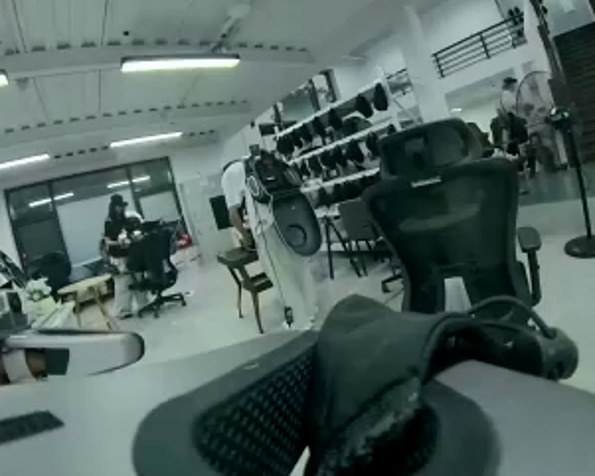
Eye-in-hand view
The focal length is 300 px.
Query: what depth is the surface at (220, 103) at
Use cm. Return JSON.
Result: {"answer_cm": 490.5}
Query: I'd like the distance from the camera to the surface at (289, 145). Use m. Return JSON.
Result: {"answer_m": 3.937}
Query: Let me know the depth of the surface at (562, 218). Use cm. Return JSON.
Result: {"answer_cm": 221.9}
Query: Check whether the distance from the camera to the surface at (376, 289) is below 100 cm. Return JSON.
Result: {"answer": false}
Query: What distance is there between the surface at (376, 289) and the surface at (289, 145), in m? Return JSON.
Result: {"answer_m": 2.307}
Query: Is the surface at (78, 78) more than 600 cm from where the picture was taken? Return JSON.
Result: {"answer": false}
